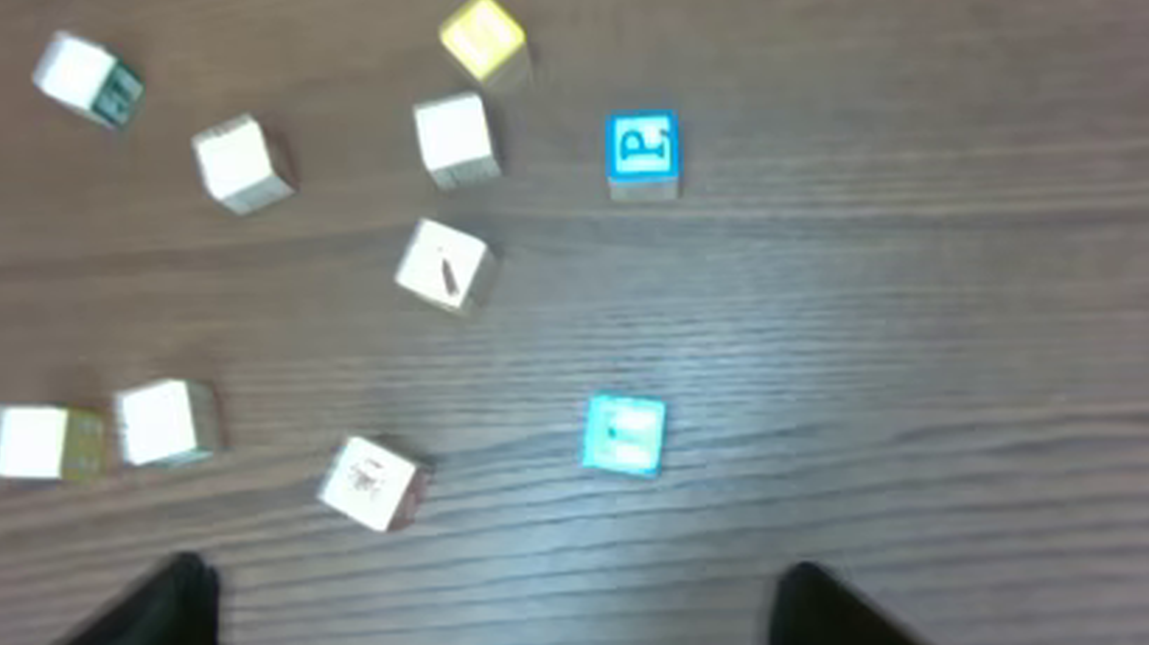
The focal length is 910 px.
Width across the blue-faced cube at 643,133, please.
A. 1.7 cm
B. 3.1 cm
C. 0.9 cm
B.
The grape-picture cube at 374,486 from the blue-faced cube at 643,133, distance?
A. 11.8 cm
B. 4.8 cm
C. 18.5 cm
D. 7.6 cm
C.
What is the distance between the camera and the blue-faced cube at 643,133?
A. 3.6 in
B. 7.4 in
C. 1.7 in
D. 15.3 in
D.
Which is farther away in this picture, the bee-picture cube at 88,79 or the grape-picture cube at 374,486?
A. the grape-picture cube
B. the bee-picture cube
B.
